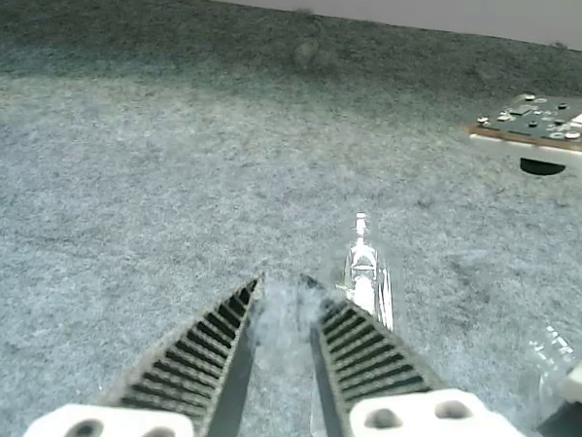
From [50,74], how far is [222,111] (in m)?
0.138

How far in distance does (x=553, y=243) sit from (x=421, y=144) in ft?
0.355

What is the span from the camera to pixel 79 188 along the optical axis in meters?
0.271

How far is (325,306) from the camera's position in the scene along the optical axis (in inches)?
4.54

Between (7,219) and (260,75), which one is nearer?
(7,219)

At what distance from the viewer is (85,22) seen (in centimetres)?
38.8

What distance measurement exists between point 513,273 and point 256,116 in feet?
0.663

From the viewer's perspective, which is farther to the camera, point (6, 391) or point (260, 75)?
point (260, 75)

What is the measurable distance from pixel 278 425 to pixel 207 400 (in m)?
0.125

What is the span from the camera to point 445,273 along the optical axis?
252mm

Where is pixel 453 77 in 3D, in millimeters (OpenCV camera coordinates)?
(139, -121, 377)

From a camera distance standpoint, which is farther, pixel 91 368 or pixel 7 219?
pixel 7 219

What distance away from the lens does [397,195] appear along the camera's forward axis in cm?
28.7

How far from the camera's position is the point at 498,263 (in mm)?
260

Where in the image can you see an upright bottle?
[366,276]

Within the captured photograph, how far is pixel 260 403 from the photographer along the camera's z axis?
20.1 cm

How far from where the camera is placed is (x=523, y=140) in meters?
0.147

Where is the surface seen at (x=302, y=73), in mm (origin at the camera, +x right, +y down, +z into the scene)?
(10, -121, 365)
